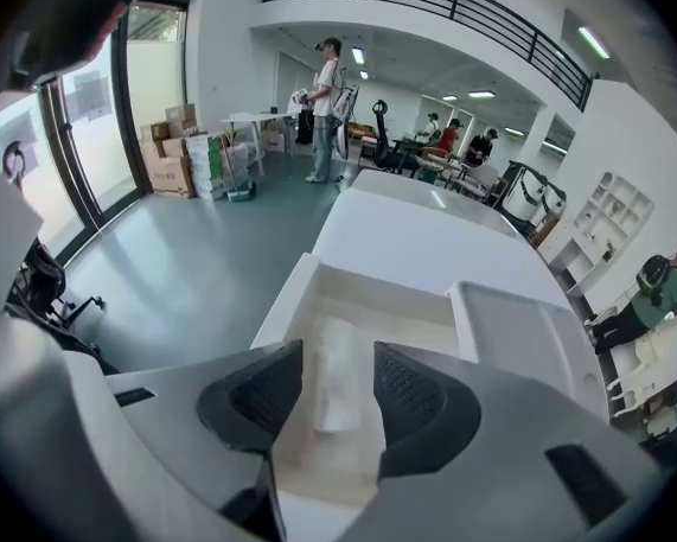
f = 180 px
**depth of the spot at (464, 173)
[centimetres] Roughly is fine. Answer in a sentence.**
Measured from the camera, the spot at (464, 173) is 196 centimetres away.

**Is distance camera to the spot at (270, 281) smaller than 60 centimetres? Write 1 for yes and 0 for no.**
0

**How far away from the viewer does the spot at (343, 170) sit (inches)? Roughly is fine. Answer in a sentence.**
The range from the camera to the spot at (343, 170) is 103 inches.

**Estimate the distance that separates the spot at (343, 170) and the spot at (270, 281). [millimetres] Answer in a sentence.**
The Euclidean distance from the spot at (343, 170) to the spot at (270, 281) measures 2320 millimetres.

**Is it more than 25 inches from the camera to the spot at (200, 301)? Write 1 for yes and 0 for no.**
1

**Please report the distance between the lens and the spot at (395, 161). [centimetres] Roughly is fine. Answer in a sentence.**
The spot at (395, 161) lies at roughly 193 centimetres from the camera.

